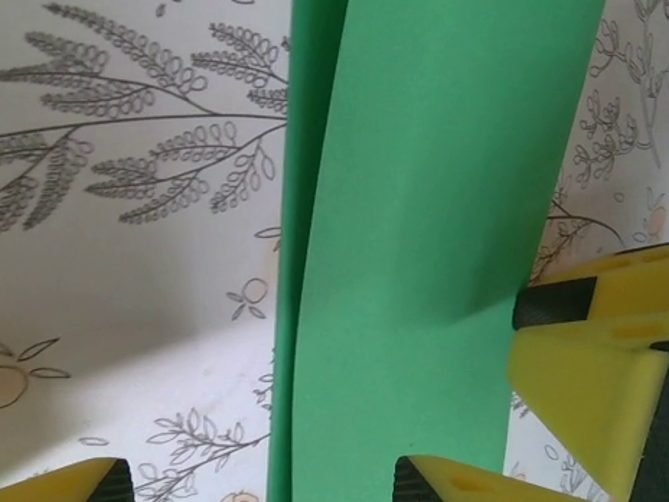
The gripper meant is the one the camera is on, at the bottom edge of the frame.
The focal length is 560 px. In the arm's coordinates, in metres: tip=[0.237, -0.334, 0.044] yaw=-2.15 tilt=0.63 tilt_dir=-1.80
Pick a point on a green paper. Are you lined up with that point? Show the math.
Green paper: at (470, 25)
Spot straight below the gripper: (183, 412)
Error right in the picture: about 0.078 m
Error up in the picture: about 0.081 m
Picture right, in the arm's axes = (cos(yaw), sin(yaw)) = (cos(-2.15), sin(-2.15)) = (-0.547, -0.837)
Picture up, in the arm's axes = (-sin(yaw), cos(yaw)) = (0.837, -0.547)
Move = error right * picture right + error up * picture up = 0.078 * (-0.547, -0.837) + 0.081 * (0.837, -0.547) = (0.025, -0.110) m
New position = tip + move = (0.237, -0.334) + (0.025, -0.110) = (0.262, -0.444) m
Distance to move = sqrt(0.025^2 + (-0.110)^2) = 0.113 m
Lined up (within 0.02 m)? 0.113 >= 0.02, so no
